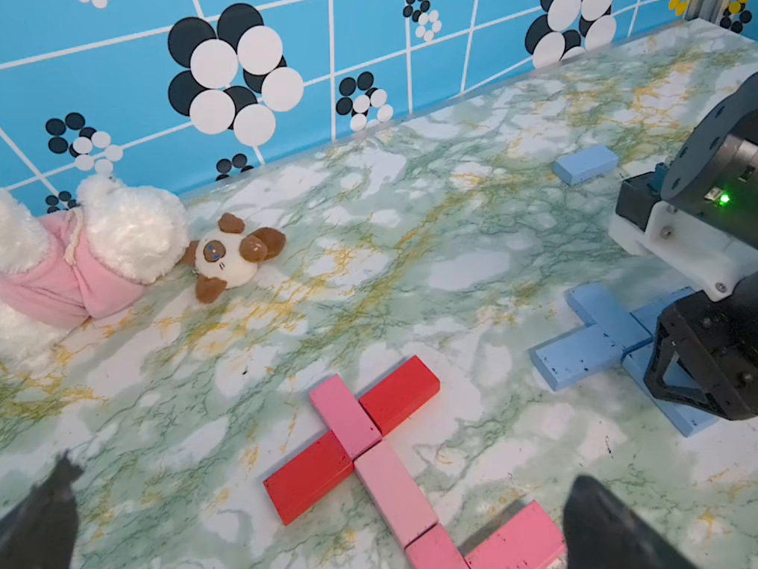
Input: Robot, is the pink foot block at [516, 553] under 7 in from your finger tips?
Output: no
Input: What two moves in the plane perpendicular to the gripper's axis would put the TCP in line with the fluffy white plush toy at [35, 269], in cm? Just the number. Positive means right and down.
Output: (-22.5, 13.2)
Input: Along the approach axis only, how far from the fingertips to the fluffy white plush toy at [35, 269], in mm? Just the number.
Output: 286
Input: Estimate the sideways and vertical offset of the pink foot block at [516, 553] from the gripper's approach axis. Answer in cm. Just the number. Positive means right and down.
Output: (12.9, 22.9)
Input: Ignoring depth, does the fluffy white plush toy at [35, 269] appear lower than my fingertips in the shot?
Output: no
